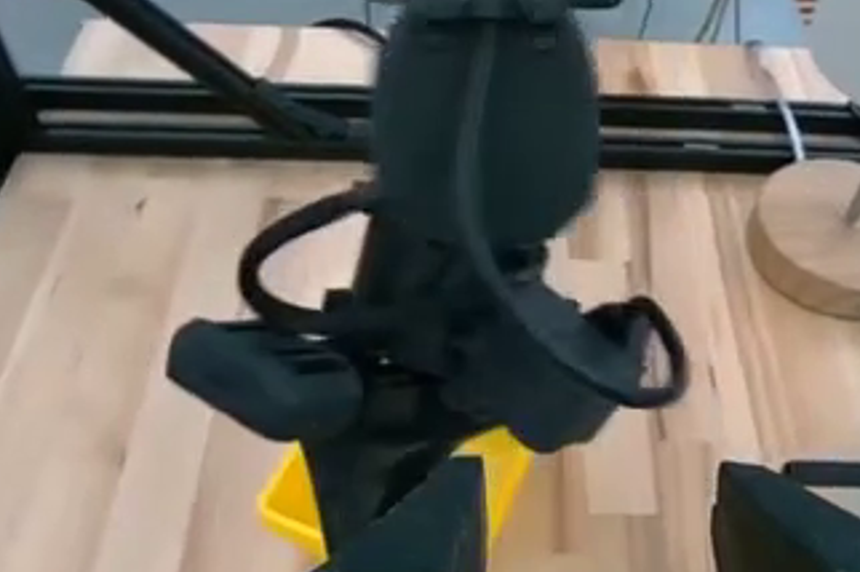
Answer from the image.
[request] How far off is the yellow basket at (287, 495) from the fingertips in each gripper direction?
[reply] 5.6 inches left, then 7.4 inches down, then 12.3 inches forward
